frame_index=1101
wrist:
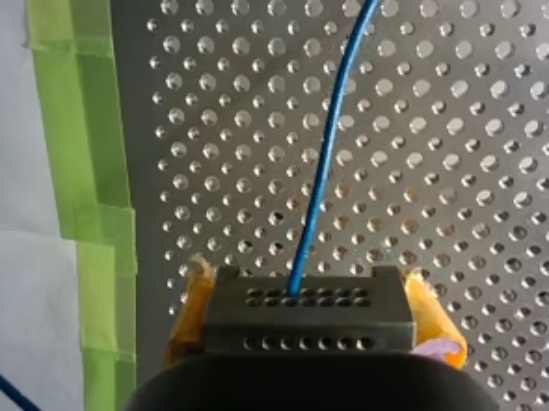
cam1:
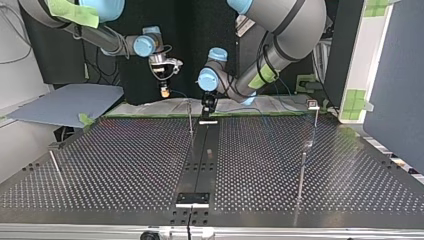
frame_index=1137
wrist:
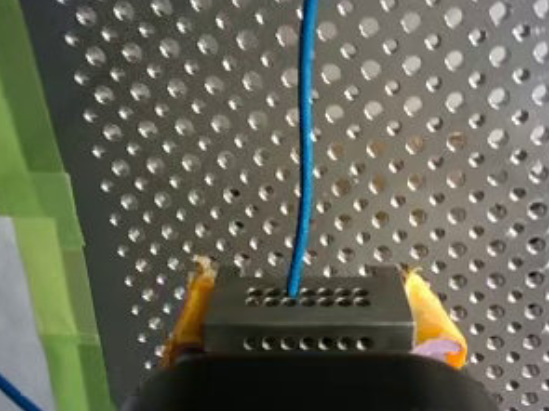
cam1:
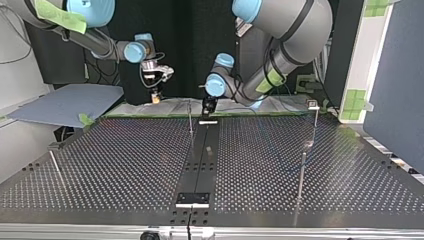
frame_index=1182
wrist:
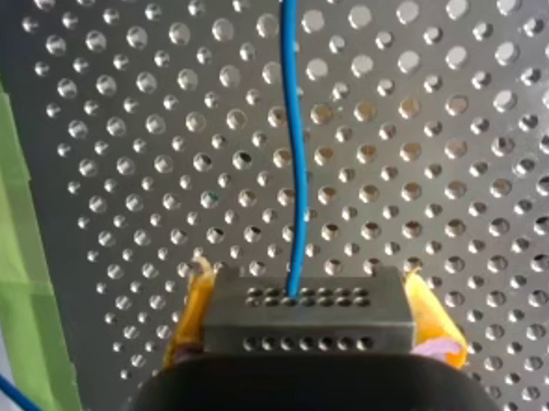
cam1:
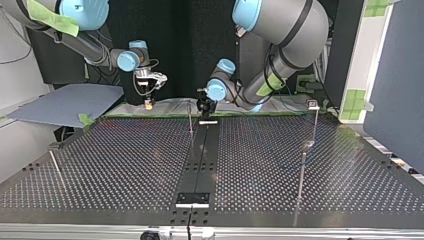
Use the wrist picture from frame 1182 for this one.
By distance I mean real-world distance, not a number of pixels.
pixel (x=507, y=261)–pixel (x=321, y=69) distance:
12.9 centimeters
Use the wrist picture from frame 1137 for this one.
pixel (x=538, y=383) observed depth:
32.0 centimeters
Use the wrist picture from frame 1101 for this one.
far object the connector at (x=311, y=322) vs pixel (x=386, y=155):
pixel (x=386, y=155)
